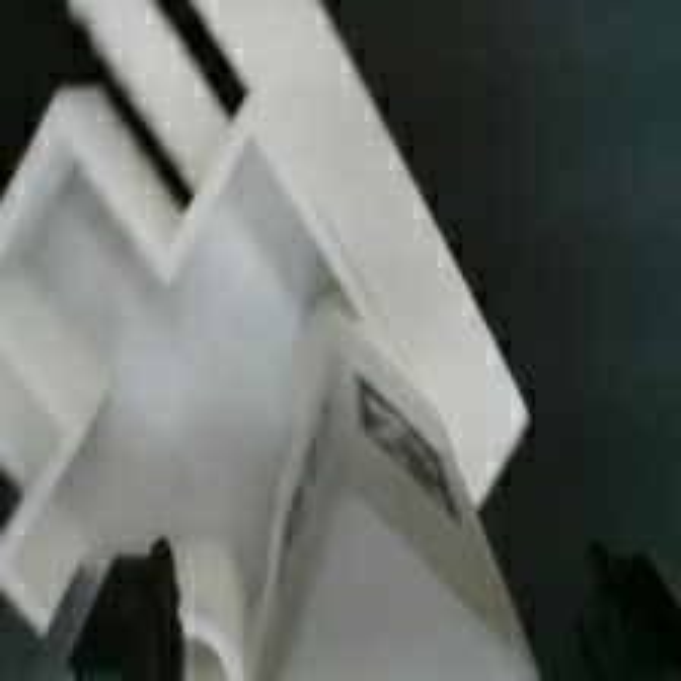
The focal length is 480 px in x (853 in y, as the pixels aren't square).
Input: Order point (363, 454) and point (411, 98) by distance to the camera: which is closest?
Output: Point (363, 454), I think.
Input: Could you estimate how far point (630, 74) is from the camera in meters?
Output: Approximately 0.161m.
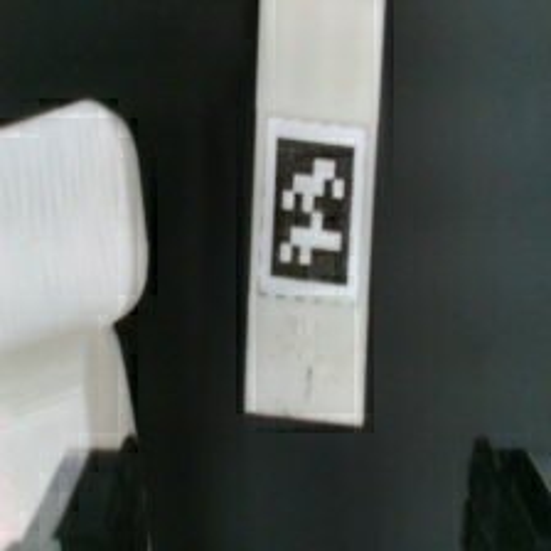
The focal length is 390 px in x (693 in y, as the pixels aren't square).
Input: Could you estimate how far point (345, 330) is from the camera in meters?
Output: Approximately 0.101m.
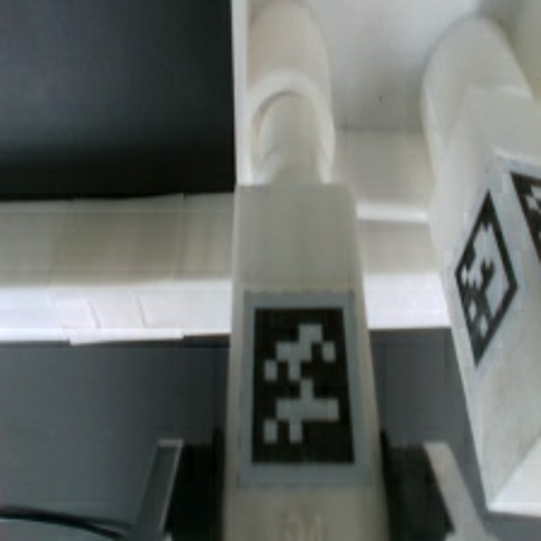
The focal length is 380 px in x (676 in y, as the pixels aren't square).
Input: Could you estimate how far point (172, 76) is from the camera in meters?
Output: Approximately 0.150m.
